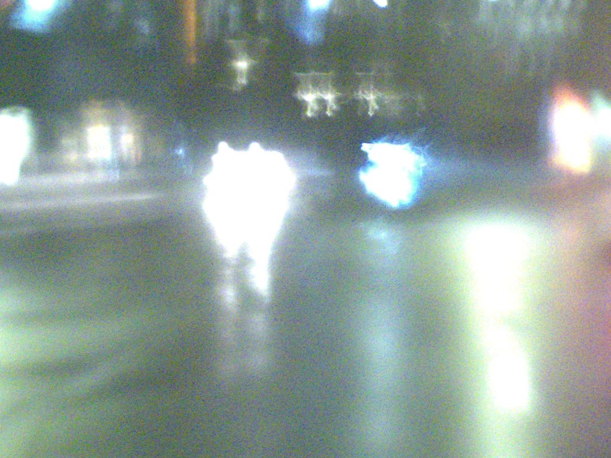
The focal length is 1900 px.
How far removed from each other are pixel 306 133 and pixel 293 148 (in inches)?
22.3

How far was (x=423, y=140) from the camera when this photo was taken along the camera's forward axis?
183ft

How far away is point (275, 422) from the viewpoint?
11954mm

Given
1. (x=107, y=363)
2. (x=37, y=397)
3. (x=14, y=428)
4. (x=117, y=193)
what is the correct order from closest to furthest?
(x=14, y=428)
(x=37, y=397)
(x=107, y=363)
(x=117, y=193)

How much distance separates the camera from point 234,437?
1131cm

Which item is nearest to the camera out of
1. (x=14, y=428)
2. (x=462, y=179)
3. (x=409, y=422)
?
(x=14, y=428)

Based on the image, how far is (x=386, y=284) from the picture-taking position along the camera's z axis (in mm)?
55880

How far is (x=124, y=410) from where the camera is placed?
12587mm

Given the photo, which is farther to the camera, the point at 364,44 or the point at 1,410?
the point at 364,44

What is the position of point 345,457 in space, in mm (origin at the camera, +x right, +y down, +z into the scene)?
(222, 1254, 10490)

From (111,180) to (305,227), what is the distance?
2392 centimetres

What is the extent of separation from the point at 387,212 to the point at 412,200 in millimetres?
830

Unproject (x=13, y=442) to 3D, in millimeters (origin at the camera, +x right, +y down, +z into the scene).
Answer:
(-1682, 1218, 11000)

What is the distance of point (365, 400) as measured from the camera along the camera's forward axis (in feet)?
42.7

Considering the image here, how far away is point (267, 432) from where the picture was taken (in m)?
11.6

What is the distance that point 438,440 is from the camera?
1126 centimetres

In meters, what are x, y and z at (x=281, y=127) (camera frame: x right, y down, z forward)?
(-0.73, -2.99, 56.22)

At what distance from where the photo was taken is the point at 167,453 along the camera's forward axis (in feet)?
35.2

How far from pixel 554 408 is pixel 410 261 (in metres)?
43.3

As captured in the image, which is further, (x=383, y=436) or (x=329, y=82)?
(x=329, y=82)

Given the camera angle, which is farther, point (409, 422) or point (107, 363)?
point (107, 363)

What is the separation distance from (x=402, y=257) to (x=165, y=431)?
44.4m

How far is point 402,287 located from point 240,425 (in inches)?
1746
